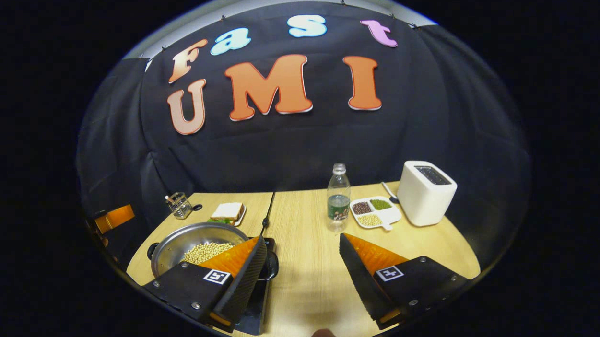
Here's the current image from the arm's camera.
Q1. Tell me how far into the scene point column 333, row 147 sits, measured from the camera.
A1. About 63.4 cm from the camera.

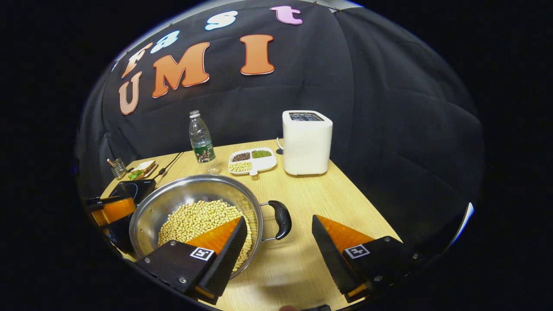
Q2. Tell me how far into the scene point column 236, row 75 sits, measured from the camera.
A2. About 51.0 cm from the camera.

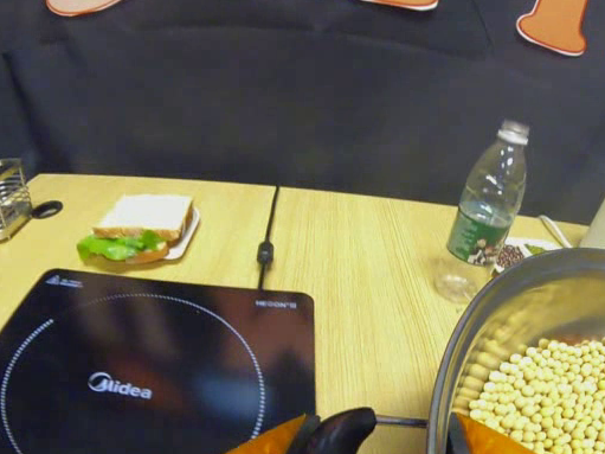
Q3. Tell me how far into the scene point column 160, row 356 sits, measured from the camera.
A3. About 23.7 cm from the camera.

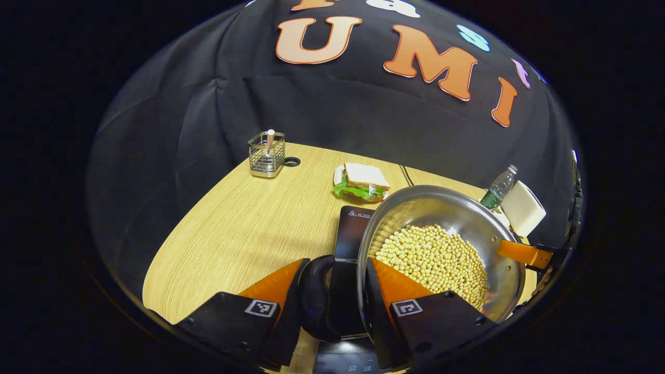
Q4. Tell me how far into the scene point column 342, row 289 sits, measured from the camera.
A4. About 13.4 cm from the camera.

